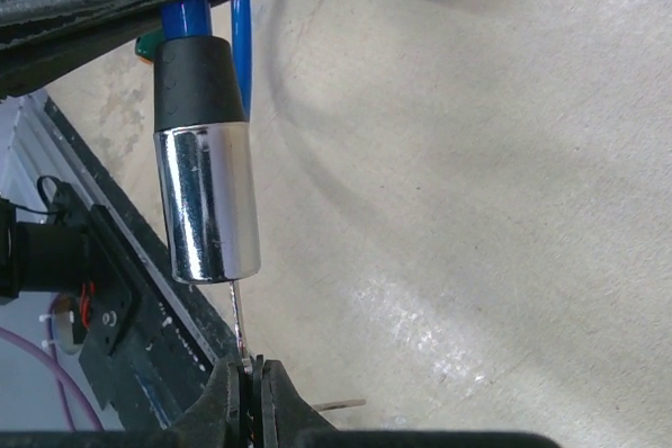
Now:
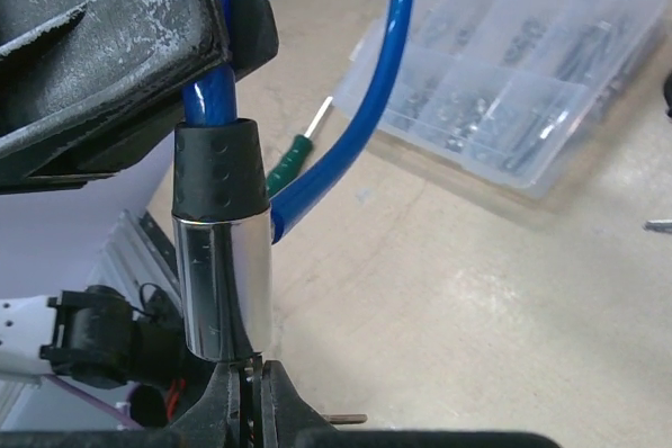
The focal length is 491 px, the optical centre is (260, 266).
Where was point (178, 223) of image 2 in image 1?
moved
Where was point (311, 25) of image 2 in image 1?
out of view
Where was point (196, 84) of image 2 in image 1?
moved
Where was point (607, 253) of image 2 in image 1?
[577, 22]
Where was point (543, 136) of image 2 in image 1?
out of view
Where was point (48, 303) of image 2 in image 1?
out of view
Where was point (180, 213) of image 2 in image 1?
moved
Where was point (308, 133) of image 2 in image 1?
out of view
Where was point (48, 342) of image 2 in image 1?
out of view
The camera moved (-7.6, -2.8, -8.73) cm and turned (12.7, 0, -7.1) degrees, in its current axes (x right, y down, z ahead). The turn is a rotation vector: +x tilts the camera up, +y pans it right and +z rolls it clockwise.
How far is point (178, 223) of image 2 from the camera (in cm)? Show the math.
Match in image 1: it moved, so can't triangulate
Depth ≈ 11.8 cm
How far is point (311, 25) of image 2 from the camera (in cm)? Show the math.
Match in image 1: out of view, so can't triangulate
Depth ≈ 56.2 cm
